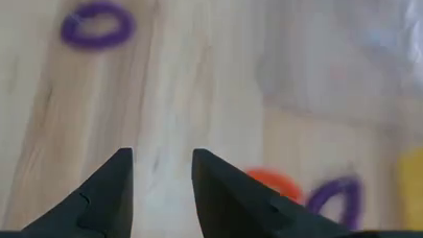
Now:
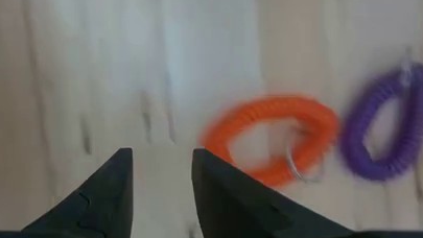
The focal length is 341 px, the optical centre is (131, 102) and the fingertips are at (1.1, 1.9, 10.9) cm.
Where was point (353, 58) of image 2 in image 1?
[316, 162]
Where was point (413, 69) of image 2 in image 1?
[352, 177]
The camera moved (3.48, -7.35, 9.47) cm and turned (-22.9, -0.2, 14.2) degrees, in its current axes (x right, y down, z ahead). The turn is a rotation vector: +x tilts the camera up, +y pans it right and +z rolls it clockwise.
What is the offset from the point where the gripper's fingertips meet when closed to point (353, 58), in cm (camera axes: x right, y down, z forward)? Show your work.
In image 1: (316, 162)
Lens distortion: small
With the camera's turn undone = (316, 162) rotated by (22.9, 0.2, -14.2) degrees = (317, -25)
Disparity in y = -25 − 58 = -83 px
Pixels from centre = -25 − 102 = -127 px
Depth = (focal length × move down − pixels from centre × move ahead) / disparity = (341 × (-7.35) − (-127) × 9.47) / (-83) = (-2506.35 − (-1202.69)) / (-83) = -1303.66 / (-83) = 15.7 cm
Right of the camera = (x − centre x) × depth / focal length = (353 − 131) × 15.7 / 341 = 10.2 cm
Down from the camera = (y − centre y) × depth / focal length = (58 − 102) × 15.7 / 341 = -2.0 cm
From the fingertips = (right, down, depth) − fingertips = (10.2, -2.0, 15.7) − (1.1, 1.9, 10.9) = (9.1, -3.9, 4.8) cm
Between the fingers? no
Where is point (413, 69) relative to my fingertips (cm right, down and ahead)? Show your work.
In image 1: (352, 177)
Lens distortion: small
With the camera's turn undone = (352, 177) rotated by (22.9, 0.2, -14.2) degrees = (354, -19)
Disparity in y = -19 − 69 = -88 px
Pixels from centre = -19 − 102 = -121 px
Depth = (focal length × move down − pixels from centre × move ahead) / disparity = (341 × (-7.35) − (-121) × 9.47) / (-88) = (-2506.35 − (-1145.87)) / (-88) = -1360.48 / (-88) = 15.5 cm
Right of the camera ≈ 13.0 cm
Down from the camera ≈ -1.5 cm
From the fingertips = (right, down, depth) − fingertips = (13.0, -1.5, 15.5) − (1.1, 1.9, 10.9) = (11.9, -3.4, 4.6) cm
Between the fingers? no
